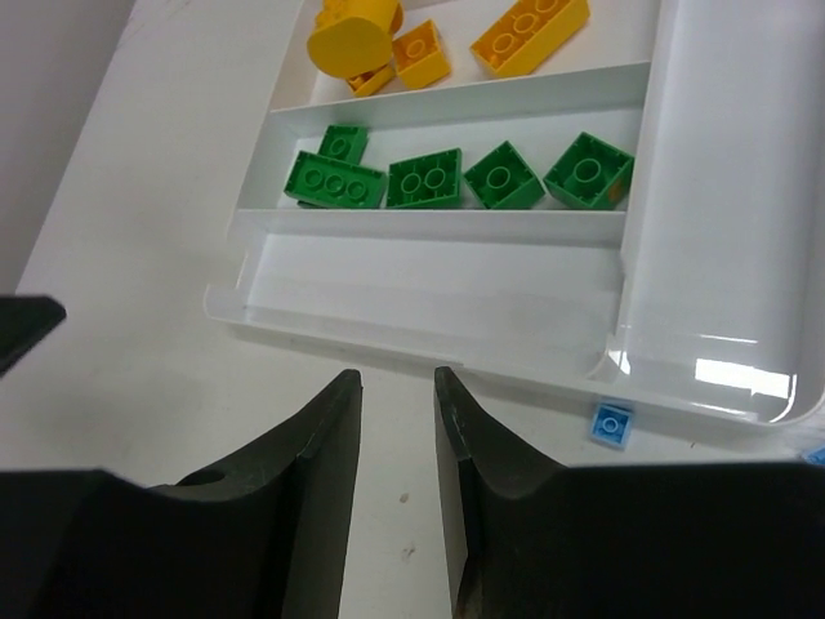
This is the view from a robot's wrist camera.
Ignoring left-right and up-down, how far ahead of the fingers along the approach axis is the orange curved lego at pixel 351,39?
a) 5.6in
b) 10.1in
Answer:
b
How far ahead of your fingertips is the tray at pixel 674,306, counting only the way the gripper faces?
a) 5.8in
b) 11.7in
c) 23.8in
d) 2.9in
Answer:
d
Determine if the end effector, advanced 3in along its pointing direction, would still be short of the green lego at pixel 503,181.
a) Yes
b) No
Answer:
a
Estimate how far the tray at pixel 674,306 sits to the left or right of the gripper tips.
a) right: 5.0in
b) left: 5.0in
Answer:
a
